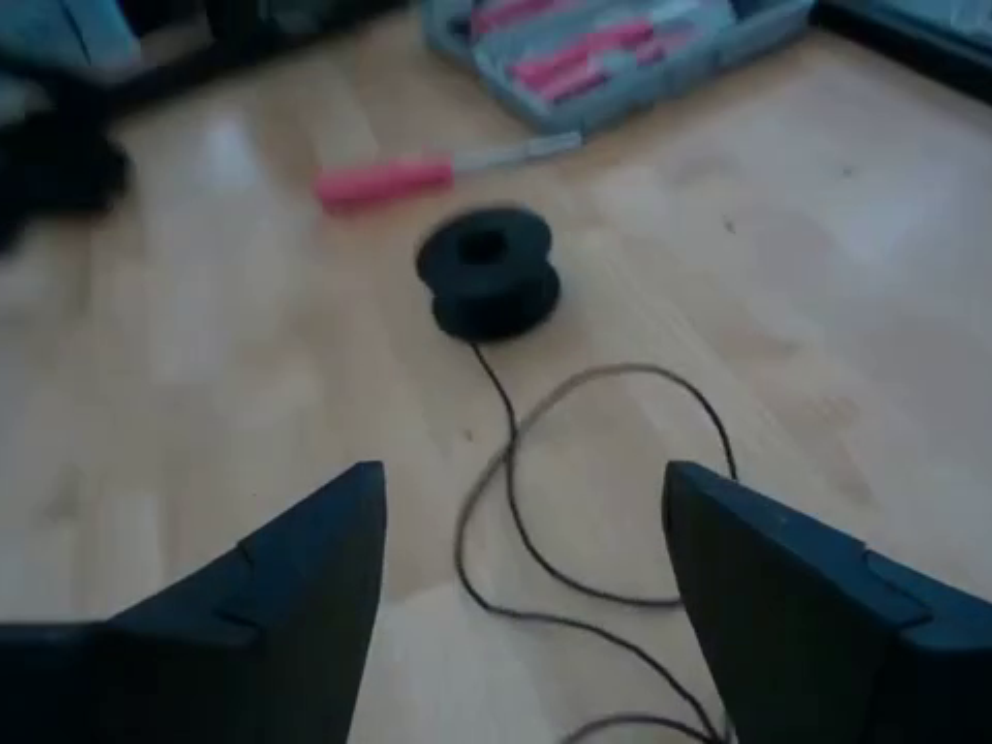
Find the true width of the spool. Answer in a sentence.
The real width of the spool is roughly 5.6 centimetres.

